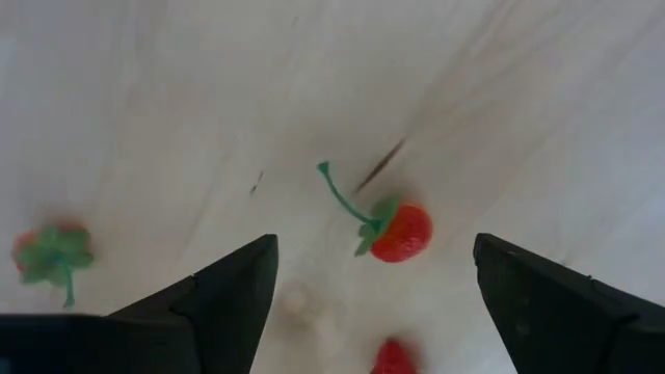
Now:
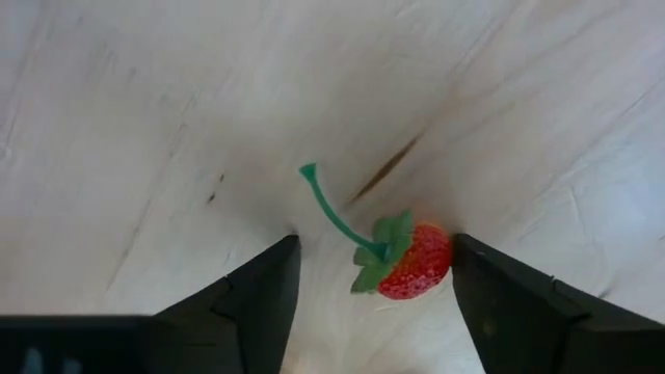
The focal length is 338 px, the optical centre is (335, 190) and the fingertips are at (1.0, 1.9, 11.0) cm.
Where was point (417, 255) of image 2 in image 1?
[401, 226]
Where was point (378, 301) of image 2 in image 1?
[375, 263]
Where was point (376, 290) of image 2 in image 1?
[373, 254]
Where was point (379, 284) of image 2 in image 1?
[375, 249]
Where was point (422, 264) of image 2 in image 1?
[406, 233]
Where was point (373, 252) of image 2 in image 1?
[372, 226]
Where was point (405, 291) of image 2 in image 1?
[395, 255]
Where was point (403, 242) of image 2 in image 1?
[393, 217]
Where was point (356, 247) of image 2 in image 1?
[361, 224]
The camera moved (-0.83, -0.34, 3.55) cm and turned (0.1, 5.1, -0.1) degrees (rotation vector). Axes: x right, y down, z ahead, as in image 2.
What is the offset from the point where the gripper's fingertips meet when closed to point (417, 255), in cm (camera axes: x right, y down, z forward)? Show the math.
Same point in image 1: (401, 226)
Lens distortion: small
Corrected for the turn = (401, 226) rotated by (-0.1, -5.1, 0.1) degrees = (370, 226)
Disparity in x = 370 − 417 = -47 px
Pixels from centre = 370 − 335 = 35 px
Depth = (focal length × move right − pixels from centre × move ahead) ÷ disparity = (338 × (-0.83) − 35 × 3.55) ÷ (-47) = (-280.54 − 124.25) ÷ (-47) = -404.79 ÷ (-47) = 8.6 cm
Right of the camera = (x − centre x) × depth ÷ focal length = (417 − 335) × 8.6 ÷ 338 = 2.1 cm
Down from the camera = (y − centre y) × depth ÷ focal length = (255 − 190) × 8.6 ÷ 338 = 1.7 cm
Offset = (right, down, depth) − fingertips = (2.1, 1.7, 8.6) − (1.0, 1.9, 11.0) = (1.1, -0.2, -2.4) cm
Between the fingers? maybe
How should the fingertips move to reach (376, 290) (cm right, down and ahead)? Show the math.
Same point in image 1: (373, 254)
Lens distortion: small
Corrected for the turn = (373, 254) rotated by (-0.1, -5.1, 0.1) degrees = (343, 254)
Disparity in y = 254 − 290 = -36 px
Pixels from centre = 254 − 190 = 64 px
Depth = (focal length × move down − pixels from centre × move ahead) ÷ disparity = (338 × (-0.34) − 64 × 3.55) ÷ (-36) = (-114.92 − 227.2) ÷ (-36) = -342.12 ÷ (-36) = 9.5 cm
Right of the camera = (x − centre x) × depth ÷ focal length = (376 − 335) × 9.5 ÷ 338 = 1.2 cm
Down from the camera = (y − centre y) × depth ÷ focal length = (290 − 190) × 9.5 ÷ 338 = 2.8 cm
Offset = (right, down, depth) − fingertips = (1.2, 2.8, 9.5) − (1.0, 1.9, 11.0) = (0.2, 0.9, -1.5) cm
Between the fingers? yes
